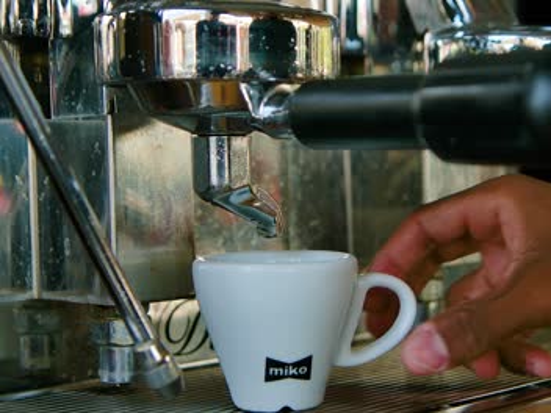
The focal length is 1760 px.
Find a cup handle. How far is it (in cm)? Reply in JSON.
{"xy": [390, 335], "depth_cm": 70.0}
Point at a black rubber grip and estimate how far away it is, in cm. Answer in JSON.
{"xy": [468, 108], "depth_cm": 56.0}
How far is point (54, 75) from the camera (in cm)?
72.9
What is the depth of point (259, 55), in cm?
65.9
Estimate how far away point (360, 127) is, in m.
0.600
